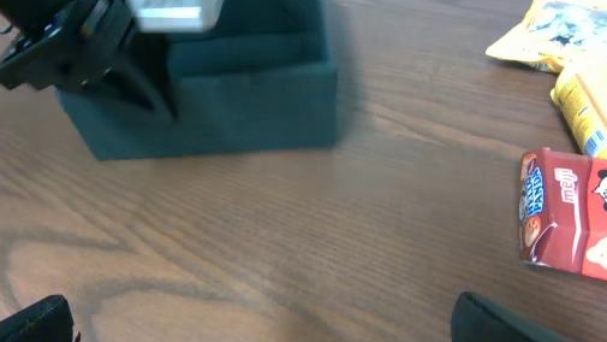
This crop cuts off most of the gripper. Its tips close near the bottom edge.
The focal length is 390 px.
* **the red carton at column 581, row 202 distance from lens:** 20.2cm
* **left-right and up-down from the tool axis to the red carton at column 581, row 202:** 17.0cm to the right, 2.2cm down
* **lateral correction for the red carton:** right
